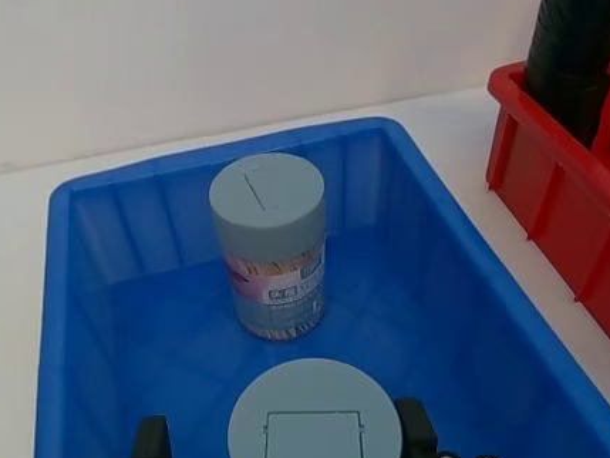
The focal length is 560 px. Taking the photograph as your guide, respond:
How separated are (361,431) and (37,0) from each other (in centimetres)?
30.4

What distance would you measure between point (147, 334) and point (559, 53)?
248mm

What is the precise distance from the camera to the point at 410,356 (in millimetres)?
274

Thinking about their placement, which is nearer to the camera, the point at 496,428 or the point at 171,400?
the point at 496,428

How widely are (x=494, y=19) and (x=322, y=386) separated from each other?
1.112 feet

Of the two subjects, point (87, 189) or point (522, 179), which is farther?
point (522, 179)

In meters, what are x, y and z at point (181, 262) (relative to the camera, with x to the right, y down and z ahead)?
(-0.070, 0.019, 0.313)

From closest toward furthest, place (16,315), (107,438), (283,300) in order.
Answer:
(107,438) → (283,300) → (16,315)

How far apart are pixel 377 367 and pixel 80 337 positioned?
0.450ft

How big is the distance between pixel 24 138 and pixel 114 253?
147 millimetres

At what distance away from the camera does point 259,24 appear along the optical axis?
0.370 metres

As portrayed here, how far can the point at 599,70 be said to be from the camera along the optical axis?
0.932 feet

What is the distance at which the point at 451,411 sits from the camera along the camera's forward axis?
0.824ft

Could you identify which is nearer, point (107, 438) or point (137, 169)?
point (107, 438)

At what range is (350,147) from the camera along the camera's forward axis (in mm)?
294

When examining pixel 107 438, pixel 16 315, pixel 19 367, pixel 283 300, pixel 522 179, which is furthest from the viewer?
pixel 522 179

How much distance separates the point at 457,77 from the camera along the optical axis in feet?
1.453

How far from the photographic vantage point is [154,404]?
0.841 feet

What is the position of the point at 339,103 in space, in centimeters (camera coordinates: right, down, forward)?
(2.5, -9.5, 42.9)

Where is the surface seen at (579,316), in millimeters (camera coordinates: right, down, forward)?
(139, 45, 296)

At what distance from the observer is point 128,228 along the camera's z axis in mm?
285

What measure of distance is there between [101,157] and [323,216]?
0.228 m

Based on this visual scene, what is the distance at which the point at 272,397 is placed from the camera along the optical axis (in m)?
0.175
